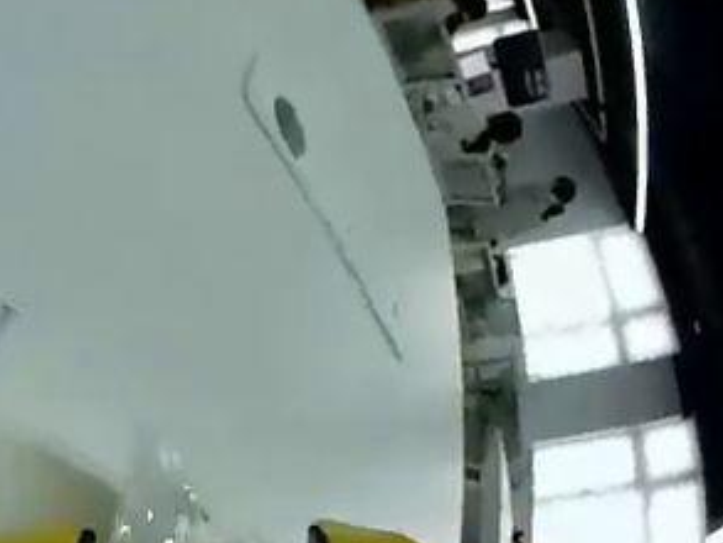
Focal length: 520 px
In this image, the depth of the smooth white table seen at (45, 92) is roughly 12.8 centimetres.
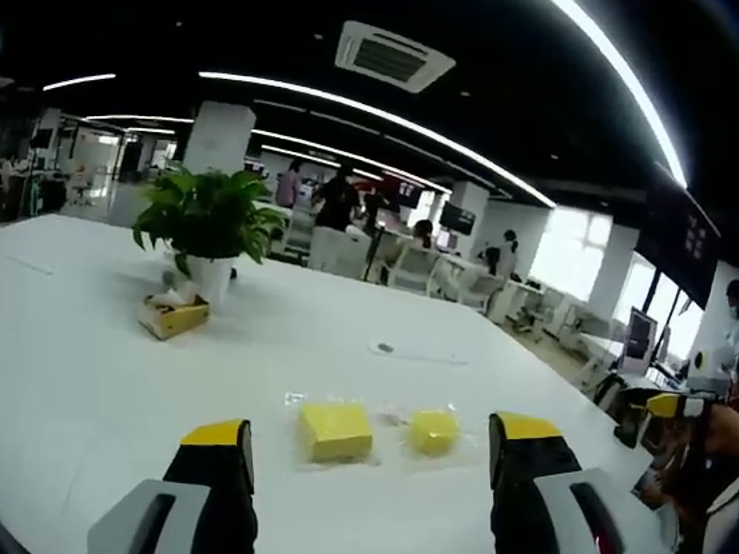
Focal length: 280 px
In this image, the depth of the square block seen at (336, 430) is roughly 32.3 centimetres.
